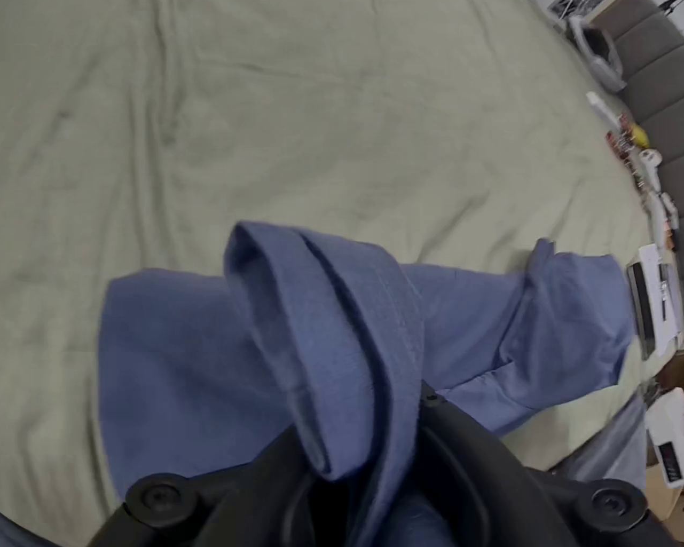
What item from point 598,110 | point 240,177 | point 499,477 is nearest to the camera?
point 499,477

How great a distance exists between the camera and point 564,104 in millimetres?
370

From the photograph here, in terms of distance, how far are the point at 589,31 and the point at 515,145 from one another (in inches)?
33.45

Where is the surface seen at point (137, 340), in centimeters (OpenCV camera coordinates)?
(-11.5, 3.8, 14.4)

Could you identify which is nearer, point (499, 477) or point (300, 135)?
point (499, 477)

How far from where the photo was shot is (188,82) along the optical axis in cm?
18.0

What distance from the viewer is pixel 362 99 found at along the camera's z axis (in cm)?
22.4

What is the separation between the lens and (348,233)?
19.5 cm

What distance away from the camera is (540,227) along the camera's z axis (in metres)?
0.26

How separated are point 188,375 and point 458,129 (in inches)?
11.62

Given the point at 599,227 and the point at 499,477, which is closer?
the point at 499,477

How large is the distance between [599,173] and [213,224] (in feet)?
1.79

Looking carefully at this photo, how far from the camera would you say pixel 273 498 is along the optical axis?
53 millimetres

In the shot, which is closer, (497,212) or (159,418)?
(159,418)

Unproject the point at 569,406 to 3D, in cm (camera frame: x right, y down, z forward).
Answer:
(22.3, 14.3, 23.0)

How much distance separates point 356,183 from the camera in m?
0.20

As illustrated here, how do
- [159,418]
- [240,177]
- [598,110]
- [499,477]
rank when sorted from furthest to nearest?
1. [598,110]
2. [240,177]
3. [159,418]
4. [499,477]

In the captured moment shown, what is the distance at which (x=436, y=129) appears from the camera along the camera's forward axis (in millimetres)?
243

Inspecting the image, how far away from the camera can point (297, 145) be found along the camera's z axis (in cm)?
19.7

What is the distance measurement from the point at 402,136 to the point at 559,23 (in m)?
0.95

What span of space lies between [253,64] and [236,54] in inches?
0.77

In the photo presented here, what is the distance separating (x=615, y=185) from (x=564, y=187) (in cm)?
22.1

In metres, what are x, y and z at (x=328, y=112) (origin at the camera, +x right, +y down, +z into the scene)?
(-0.013, -0.122, 0.211)
